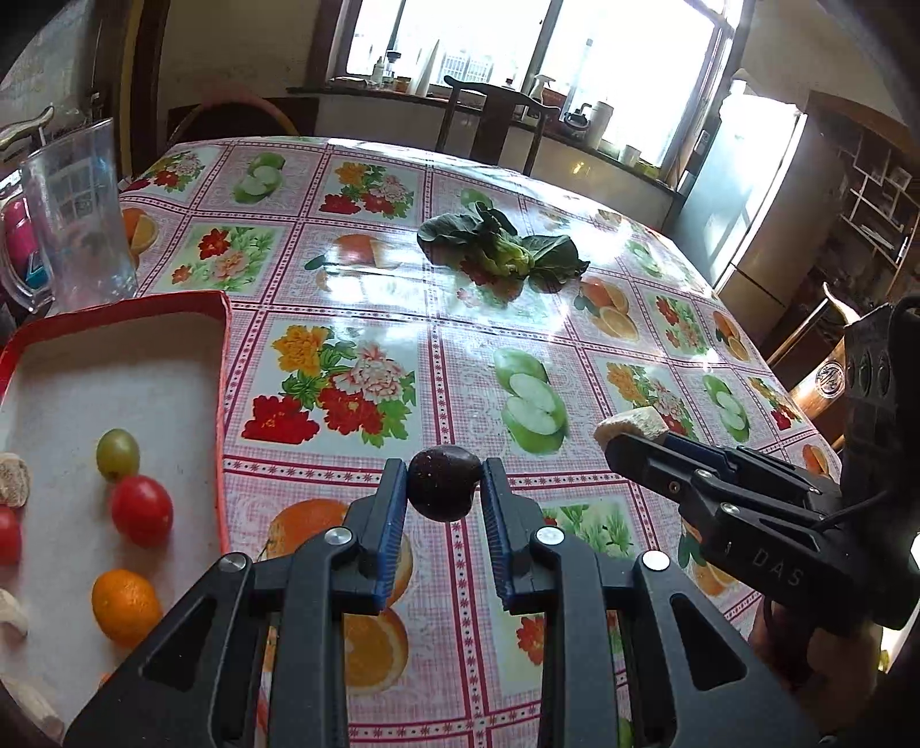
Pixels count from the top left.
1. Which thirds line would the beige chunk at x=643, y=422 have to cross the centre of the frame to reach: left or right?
left
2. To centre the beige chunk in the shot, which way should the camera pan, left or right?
right
